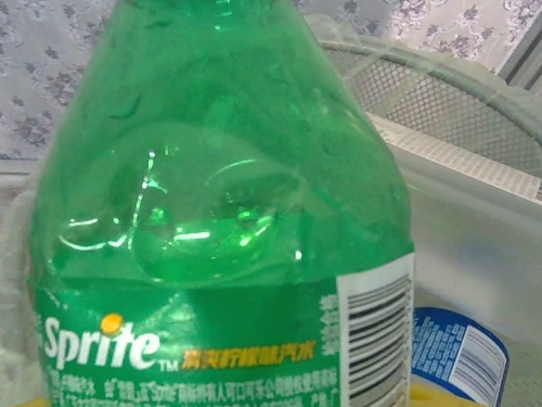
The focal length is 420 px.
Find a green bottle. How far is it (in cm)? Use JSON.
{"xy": [220, 249], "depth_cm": 5.2}
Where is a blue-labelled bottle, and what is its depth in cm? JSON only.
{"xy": [457, 356], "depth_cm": 18.1}
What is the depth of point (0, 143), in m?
0.534
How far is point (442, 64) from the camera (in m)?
0.236
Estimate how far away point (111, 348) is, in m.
0.049
